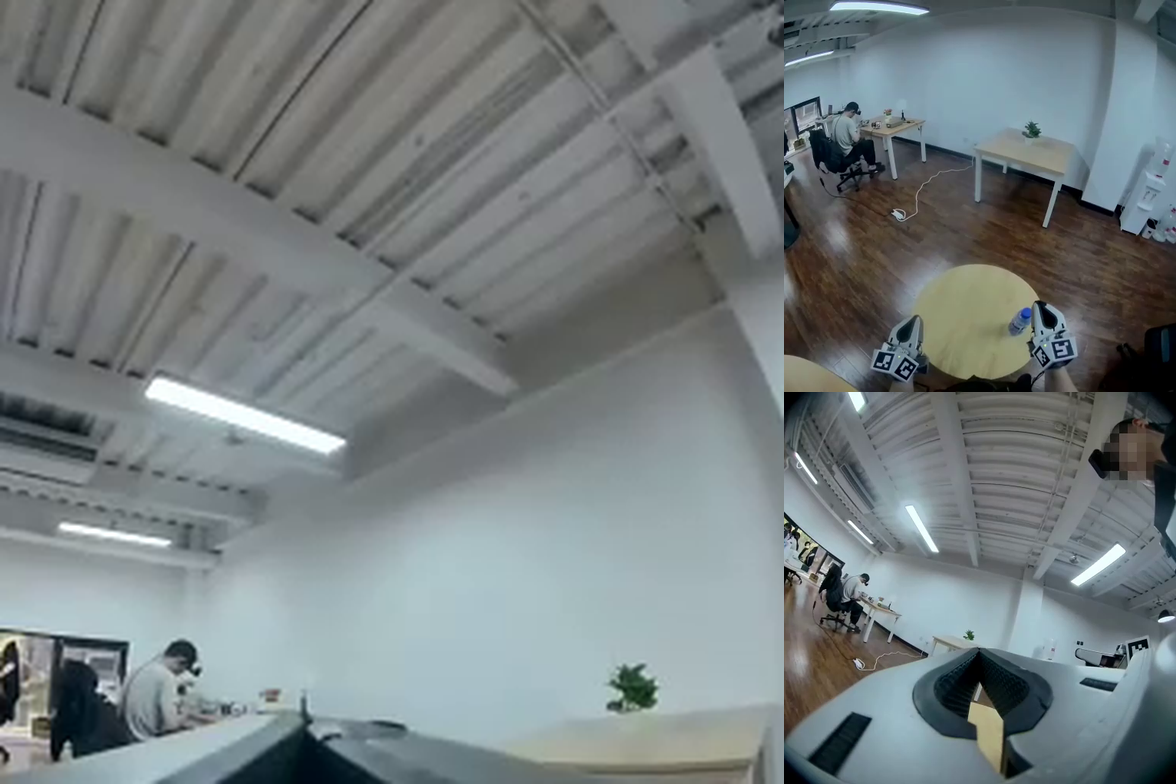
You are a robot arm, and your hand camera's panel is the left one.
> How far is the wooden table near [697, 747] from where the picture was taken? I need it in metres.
1.07 meters.
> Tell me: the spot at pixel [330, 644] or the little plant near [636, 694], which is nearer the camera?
The little plant near [636, 694].
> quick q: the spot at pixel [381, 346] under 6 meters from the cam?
Yep.
